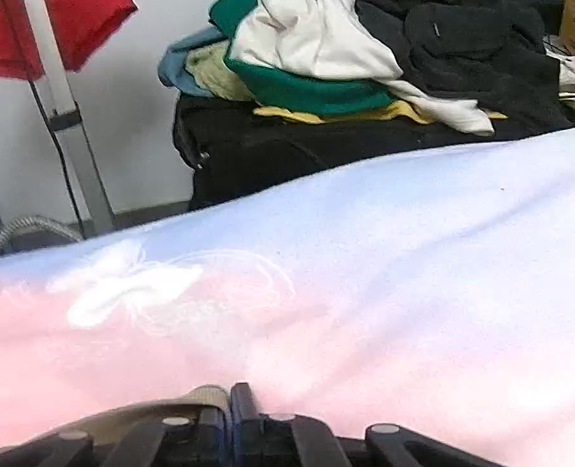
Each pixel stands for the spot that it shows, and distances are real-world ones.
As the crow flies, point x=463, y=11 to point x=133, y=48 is 85.3 cm.
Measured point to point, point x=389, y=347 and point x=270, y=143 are 65.6 cm apart.
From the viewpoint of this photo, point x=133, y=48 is 118.5 cm away.
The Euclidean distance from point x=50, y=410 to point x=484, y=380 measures 16.2 cm.
